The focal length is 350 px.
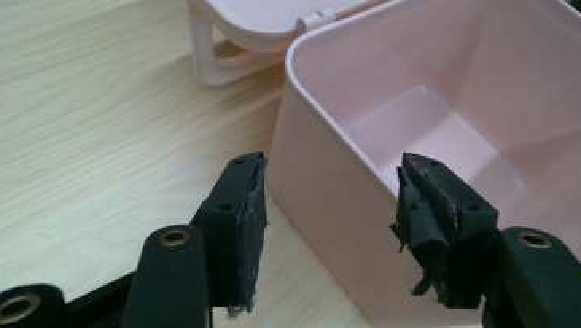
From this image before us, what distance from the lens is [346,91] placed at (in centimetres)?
25.6

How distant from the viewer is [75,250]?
22.3cm

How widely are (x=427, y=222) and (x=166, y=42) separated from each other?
304mm

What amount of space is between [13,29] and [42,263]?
0.208 m

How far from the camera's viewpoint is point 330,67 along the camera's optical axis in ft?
0.683

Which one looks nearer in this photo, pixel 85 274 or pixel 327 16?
pixel 327 16

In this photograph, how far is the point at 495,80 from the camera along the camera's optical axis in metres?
0.288

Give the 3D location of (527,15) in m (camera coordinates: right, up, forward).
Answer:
(0.176, 0.110, 0.247)

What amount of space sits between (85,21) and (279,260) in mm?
272

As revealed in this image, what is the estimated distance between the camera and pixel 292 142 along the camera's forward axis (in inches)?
7.34

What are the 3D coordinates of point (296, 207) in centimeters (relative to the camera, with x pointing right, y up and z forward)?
(0.4, -2.9, 22.7)

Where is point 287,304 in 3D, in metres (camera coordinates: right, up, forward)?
(-0.002, -0.093, 0.228)

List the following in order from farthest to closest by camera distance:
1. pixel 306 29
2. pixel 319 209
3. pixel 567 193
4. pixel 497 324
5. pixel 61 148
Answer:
pixel 567 193 > pixel 61 148 > pixel 319 209 > pixel 306 29 > pixel 497 324

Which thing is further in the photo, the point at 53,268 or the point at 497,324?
the point at 53,268

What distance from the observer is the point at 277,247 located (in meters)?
0.245

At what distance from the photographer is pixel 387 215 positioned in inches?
5.83

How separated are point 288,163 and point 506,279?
5.78 inches

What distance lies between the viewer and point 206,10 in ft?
0.633

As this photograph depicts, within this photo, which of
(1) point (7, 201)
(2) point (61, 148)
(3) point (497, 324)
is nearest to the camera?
(3) point (497, 324)

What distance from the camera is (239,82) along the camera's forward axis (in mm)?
310

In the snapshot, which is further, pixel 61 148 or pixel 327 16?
pixel 61 148

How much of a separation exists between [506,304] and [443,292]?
0.046 feet

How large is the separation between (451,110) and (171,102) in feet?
0.864
